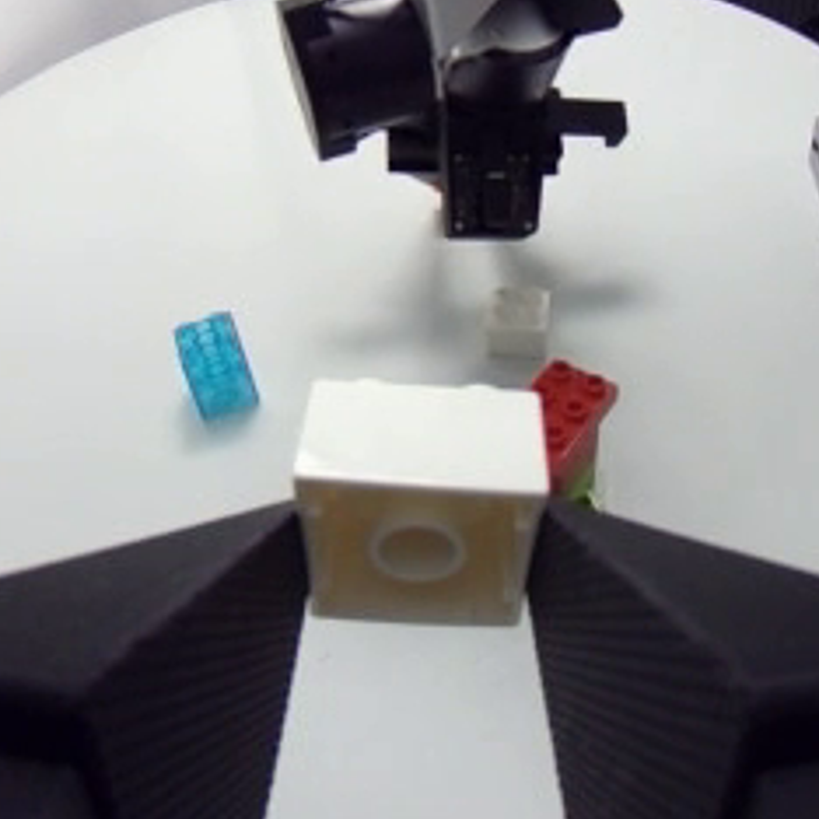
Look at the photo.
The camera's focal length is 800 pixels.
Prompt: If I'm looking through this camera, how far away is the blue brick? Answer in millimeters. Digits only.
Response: 379

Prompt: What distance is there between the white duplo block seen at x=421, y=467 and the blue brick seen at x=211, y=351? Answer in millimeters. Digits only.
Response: 300

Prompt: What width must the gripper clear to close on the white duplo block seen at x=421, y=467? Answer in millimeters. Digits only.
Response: 30

